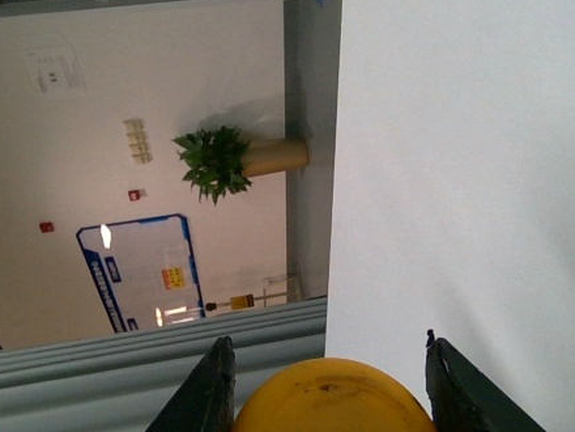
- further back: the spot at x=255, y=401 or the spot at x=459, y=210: spot at x=459, y=210
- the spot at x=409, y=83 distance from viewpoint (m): 0.307
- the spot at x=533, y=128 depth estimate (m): 0.204
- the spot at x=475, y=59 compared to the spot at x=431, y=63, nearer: spot at x=475, y=59
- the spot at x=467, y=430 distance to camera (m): 0.075
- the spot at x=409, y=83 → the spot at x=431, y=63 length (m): 0.031
